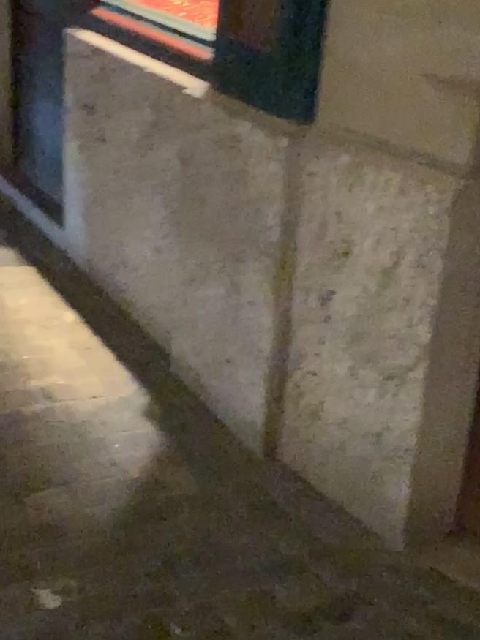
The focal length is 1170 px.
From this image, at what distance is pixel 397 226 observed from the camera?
2.31 meters

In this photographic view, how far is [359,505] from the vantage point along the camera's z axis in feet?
8.23

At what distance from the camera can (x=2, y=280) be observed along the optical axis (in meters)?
3.83

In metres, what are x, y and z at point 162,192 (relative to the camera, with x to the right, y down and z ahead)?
(-0.21, -0.34, 3.20)

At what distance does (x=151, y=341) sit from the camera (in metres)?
3.33

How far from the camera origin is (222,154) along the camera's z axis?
110 inches

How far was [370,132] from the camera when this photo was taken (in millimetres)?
2388

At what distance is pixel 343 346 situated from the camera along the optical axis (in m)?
2.51

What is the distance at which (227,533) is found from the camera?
8.06 feet

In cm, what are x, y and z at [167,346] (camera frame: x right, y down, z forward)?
(-20, 7, 323)

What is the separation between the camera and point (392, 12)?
232 centimetres

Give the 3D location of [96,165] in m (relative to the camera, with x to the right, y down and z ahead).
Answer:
(-0.45, -0.49, 3.76)
